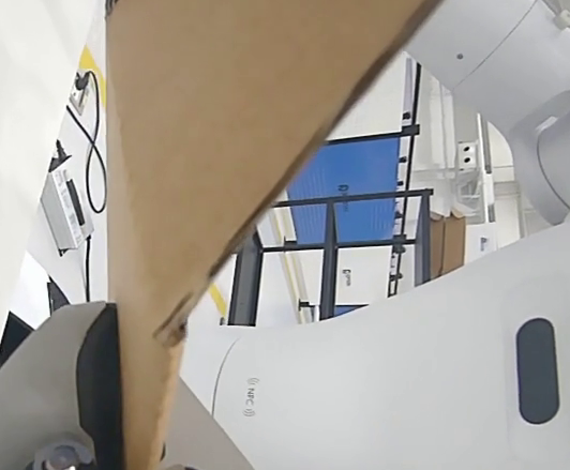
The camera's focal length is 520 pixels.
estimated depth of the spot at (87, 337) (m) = 0.109
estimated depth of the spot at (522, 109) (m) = 0.542
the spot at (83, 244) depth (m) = 1.587
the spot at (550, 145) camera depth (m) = 0.545
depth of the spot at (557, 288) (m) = 0.388
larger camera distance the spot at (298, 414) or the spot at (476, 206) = spot at (476, 206)
